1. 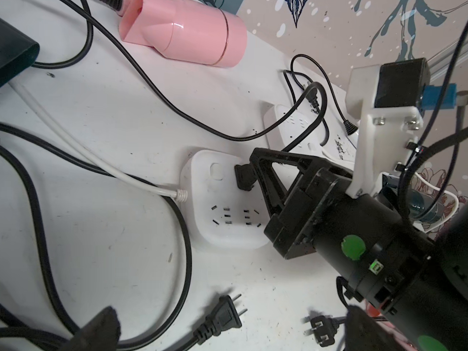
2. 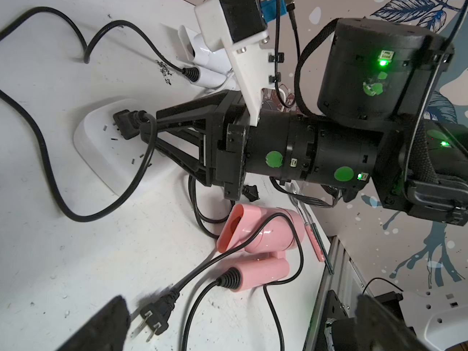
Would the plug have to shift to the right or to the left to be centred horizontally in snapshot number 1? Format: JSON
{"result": "left"}
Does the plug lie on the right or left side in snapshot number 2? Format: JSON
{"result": "left"}
